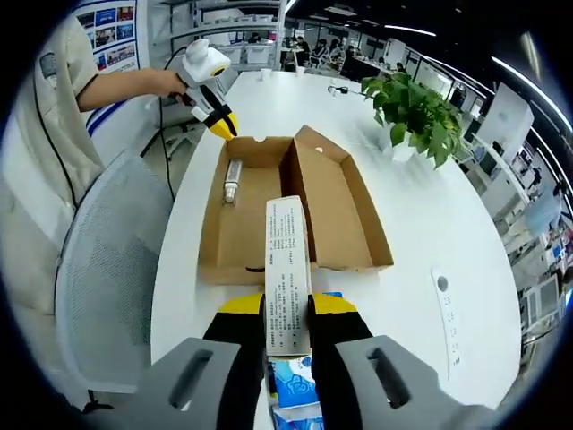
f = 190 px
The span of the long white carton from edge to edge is 2.9 cm.
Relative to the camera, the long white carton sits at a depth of 11.8 cm.
